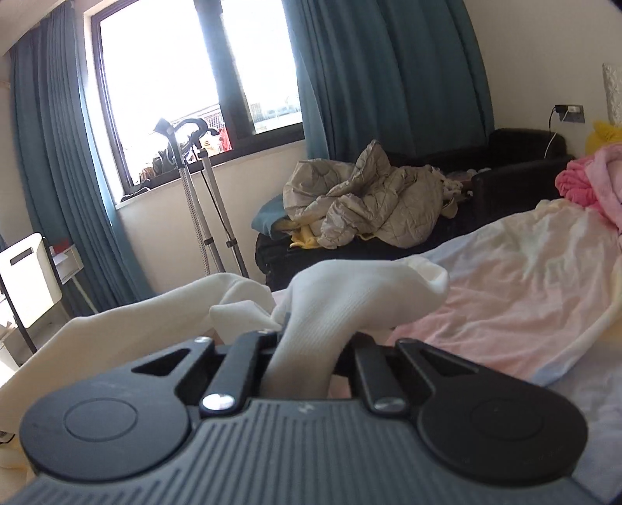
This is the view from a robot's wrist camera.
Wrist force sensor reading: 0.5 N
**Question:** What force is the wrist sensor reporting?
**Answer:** The wrist sensor is reporting a force of 0.5 N.

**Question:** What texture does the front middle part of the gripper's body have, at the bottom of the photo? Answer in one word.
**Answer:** Ridged

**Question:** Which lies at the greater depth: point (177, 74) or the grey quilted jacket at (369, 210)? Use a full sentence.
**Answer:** Comparing the grey quilted jacket at (369, 210) and point (177, 74), the more distant object is point (177, 74).

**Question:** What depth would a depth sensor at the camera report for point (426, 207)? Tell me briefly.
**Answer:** The image puts point (426, 207) at a depth of 101.5 centimetres.

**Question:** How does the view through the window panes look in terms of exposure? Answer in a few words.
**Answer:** Very bright and overexposed

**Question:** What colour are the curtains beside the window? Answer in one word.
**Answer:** Blue

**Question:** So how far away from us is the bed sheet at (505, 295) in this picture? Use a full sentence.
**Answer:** The camera sees the bed sheet at (505, 295) at a depth of 35.8 centimetres.

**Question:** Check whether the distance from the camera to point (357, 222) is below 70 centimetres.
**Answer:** Nope

